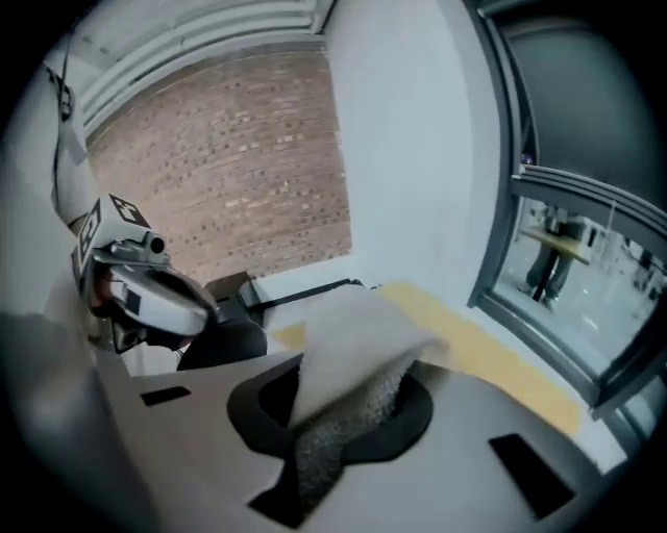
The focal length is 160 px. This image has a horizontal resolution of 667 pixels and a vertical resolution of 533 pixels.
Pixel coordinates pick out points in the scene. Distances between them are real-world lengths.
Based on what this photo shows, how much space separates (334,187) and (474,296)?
121.0 cm

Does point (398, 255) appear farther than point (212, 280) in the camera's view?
No

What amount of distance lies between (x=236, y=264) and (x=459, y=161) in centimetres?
156.3

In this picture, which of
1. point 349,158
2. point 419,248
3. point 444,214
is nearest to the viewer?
point 444,214

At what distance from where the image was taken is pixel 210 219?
1014 mm

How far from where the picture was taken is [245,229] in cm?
113.9

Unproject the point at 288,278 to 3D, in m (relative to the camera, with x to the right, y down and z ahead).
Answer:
(-0.434, 0.131, 1.423)

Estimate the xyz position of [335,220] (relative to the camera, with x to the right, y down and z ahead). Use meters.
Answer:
(0.001, -0.380, 1.322)

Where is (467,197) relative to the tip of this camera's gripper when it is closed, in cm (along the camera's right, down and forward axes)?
(44.2, -27.4, 29.8)

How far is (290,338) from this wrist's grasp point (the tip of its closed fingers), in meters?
0.29

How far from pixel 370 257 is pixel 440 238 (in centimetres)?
65.9

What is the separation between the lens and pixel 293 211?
1193mm

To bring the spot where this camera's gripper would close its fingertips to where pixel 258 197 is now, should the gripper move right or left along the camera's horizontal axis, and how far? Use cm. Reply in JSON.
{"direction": "left", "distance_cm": 56.5}

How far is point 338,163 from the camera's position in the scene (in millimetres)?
1123

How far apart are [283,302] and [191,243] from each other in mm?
976

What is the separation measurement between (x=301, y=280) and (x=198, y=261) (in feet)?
3.13

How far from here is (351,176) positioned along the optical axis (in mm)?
1083

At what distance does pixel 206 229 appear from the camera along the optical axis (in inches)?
40.89

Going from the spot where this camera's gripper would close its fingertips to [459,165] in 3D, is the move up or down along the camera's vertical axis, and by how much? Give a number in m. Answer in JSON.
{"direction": "up", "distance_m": 0.379}

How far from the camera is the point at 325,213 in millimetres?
1274

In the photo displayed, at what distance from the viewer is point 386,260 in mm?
1006

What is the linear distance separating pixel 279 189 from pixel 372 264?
0.91 meters

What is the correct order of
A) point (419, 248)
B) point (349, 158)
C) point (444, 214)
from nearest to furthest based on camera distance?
point (444, 214) < point (419, 248) < point (349, 158)

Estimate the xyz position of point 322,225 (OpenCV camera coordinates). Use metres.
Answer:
(-0.105, -0.332, 1.311)

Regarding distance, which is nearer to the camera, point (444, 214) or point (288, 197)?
point (444, 214)

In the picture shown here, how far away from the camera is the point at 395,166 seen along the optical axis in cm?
65.9
